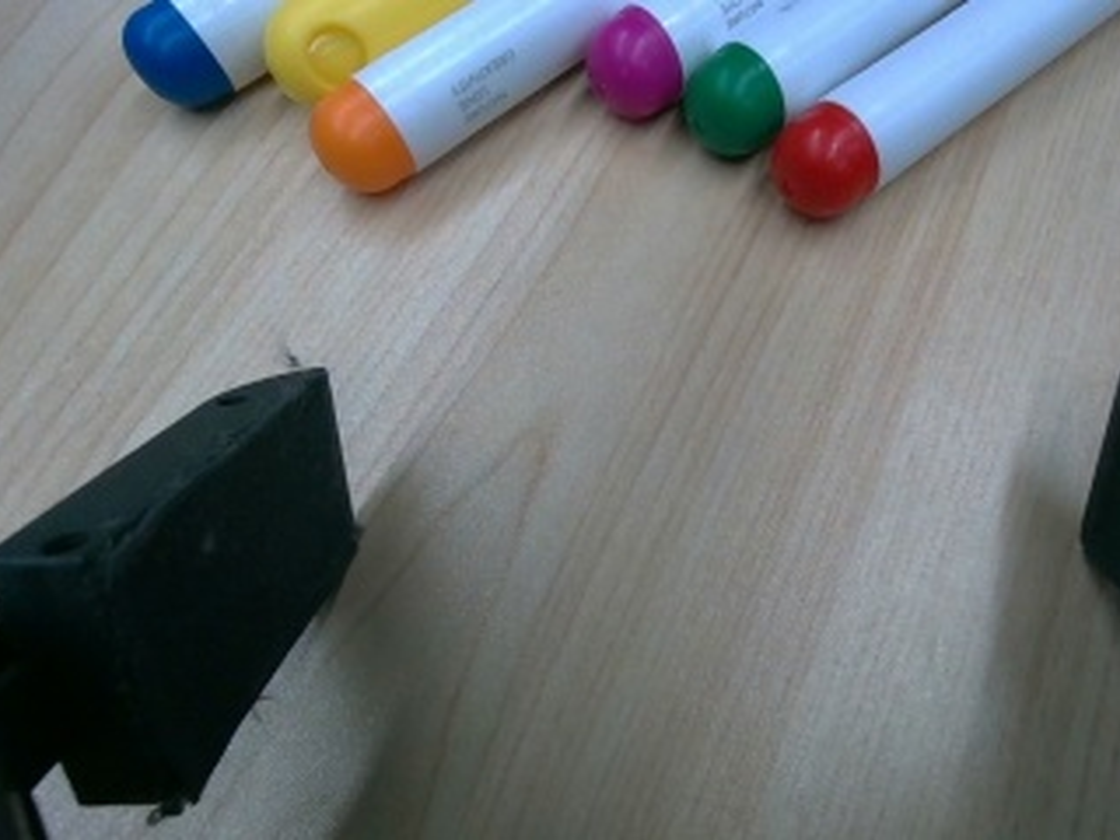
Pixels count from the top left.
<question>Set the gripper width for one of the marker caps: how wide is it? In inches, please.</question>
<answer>0.5 inches or so.</answer>
